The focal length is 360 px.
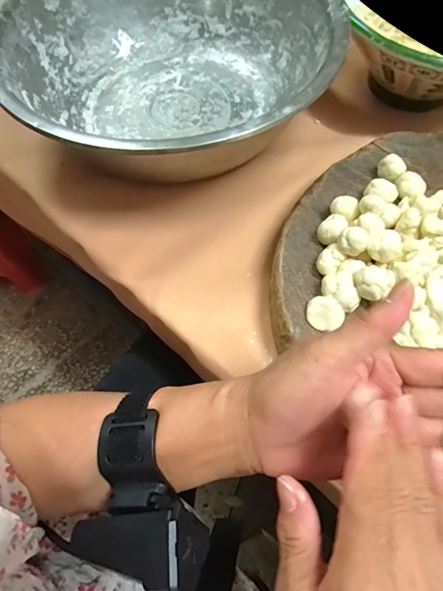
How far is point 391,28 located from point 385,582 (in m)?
0.465

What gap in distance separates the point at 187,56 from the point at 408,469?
0.525 m

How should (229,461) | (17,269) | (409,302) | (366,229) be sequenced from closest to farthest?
(409,302) < (229,461) < (366,229) < (17,269)

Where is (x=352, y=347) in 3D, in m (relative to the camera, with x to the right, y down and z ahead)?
(0.062, 0.025, 0.176)

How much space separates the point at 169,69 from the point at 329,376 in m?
0.461

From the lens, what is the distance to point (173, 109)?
43.7cm

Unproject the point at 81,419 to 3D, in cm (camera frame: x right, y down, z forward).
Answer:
(-8.7, 7.7, 22.4)

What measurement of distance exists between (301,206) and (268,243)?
0.157ft

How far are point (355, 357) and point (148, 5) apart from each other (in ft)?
1.687

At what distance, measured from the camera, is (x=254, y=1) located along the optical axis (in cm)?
43.2

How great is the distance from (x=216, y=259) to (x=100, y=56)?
1.077ft

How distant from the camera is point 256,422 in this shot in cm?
19.3

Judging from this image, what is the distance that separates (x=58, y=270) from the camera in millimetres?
1072

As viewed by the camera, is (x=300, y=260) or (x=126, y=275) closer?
(x=300, y=260)

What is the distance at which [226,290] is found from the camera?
335 millimetres

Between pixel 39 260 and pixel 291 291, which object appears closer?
pixel 291 291

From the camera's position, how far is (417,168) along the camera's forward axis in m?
0.345

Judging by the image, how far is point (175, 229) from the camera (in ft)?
1.178

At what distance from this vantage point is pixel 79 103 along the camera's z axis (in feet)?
1.414

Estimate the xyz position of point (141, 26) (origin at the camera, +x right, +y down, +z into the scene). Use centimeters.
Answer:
(-10.6, -35.6, 46.7)

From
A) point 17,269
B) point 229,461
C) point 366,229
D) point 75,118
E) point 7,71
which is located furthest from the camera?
point 17,269

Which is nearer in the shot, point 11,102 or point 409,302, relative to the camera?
point 409,302

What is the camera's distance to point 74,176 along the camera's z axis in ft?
1.276
